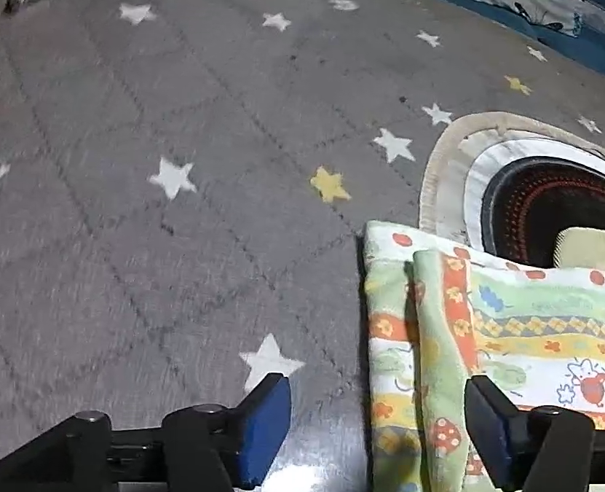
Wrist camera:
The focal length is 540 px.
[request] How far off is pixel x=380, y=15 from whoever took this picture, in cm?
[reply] Around 43.1 centimeters.
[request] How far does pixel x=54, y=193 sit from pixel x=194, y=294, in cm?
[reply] I get 7.9 centimeters.
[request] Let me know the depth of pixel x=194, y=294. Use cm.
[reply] Close to 20.7 centimeters.
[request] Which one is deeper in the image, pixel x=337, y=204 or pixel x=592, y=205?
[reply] Probably pixel x=592, y=205.
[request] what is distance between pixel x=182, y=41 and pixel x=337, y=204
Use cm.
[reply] My estimate is 15.5 centimeters.
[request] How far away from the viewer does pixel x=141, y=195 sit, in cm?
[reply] Around 23.1 centimeters.
